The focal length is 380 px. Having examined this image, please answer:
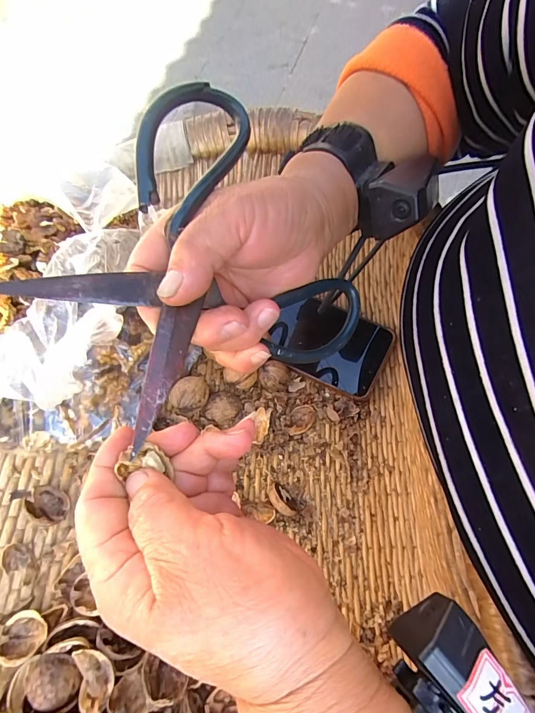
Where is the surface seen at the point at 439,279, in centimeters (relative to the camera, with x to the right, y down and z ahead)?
(9.4, -4.1, 20.8)

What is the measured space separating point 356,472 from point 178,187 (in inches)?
13.16

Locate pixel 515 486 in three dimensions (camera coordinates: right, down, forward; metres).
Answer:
(0.111, 0.059, 0.162)

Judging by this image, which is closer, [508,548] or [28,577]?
[508,548]

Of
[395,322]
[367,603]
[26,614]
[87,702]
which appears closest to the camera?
[87,702]

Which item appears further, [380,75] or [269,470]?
[269,470]

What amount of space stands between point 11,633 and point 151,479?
199 mm

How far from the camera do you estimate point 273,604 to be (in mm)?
117

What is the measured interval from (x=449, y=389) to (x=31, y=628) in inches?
12.37

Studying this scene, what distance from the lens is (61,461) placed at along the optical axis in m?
0.31

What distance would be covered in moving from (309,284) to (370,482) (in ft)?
0.62

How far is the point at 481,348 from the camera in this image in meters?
0.18

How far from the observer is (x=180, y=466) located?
0.18 meters

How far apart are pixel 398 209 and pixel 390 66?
11.2 cm

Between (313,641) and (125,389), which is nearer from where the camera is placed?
(313,641)

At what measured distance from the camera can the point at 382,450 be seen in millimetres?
336

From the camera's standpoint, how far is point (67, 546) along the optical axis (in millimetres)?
279

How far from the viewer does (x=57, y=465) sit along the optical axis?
0.31 meters

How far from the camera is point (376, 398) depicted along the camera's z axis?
1.175 feet

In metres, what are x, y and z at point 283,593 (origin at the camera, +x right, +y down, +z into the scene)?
(0.005, 0.080, 0.120)

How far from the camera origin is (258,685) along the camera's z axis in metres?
0.11

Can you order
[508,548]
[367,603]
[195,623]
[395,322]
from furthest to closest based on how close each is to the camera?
[395,322] > [367,603] > [508,548] > [195,623]

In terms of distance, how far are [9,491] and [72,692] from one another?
151 millimetres
